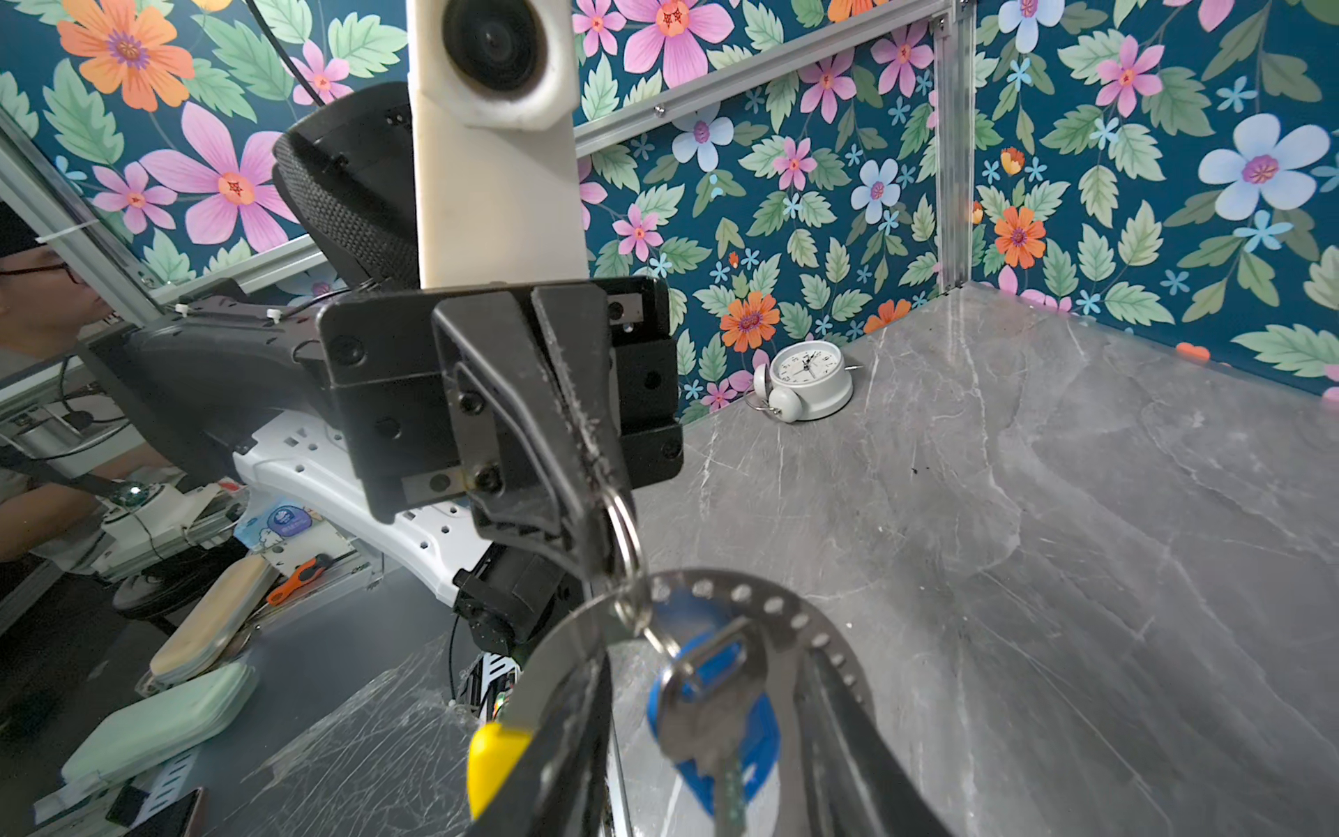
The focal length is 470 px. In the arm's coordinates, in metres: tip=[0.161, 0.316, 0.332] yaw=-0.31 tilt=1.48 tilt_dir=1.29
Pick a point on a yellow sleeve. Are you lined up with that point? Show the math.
Yellow sleeve: pixel (496, 761)
Spot straight below the gripper: (696, 672)
Gap right in the picture: about -0.021 m
Gap up in the picture: about -0.023 m
Picture right, in the arm's axes = (cos(yaw), sin(yaw)) = (cos(-0.31), sin(-0.31)) = (0.952, -0.305)
Picture up, in the arm's axes = (-sin(yaw), cos(yaw)) = (0.305, 0.952)
Move = gap right * picture right + gap up * picture up = -0.021 * (0.952, -0.305) + (-0.023) * (0.305, 0.952) = (-0.027, -0.015) m
Target = tip + move = (0.161, 0.316) + (-0.027, -0.015) = (0.134, 0.301) m
Distance to move = sqrt((-0.027)^2 + (-0.015)^2) = 0.031 m
Lined up (within 0.02 m)? 0.031 >= 0.02, so no
